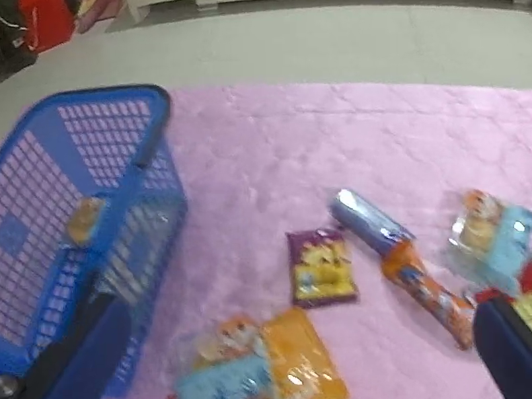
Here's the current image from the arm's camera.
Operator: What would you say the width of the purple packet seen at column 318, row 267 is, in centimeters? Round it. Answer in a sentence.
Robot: Measured across, the purple packet seen at column 318, row 267 comes to 5 centimetres.
